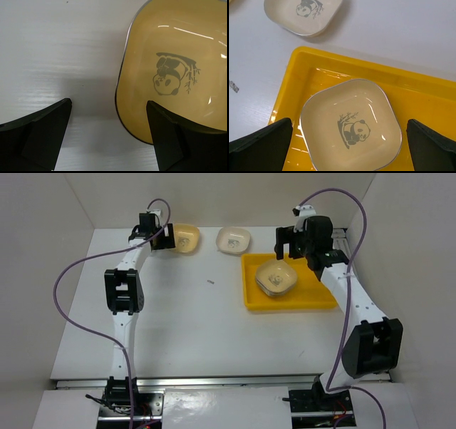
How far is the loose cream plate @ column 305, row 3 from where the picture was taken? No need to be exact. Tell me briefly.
45 centimetres, roughly.
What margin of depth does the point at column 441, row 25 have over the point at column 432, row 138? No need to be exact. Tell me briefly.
30 centimetres.
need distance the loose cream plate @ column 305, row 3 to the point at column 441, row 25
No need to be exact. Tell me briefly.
29 centimetres or so.
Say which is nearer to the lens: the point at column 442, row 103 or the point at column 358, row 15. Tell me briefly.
the point at column 442, row 103
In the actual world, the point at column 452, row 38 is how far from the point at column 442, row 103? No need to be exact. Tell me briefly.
approx 14 centimetres
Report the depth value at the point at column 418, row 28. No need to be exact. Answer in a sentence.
The camera is 41 centimetres from the point at column 418, row 28.
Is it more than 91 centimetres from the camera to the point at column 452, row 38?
no
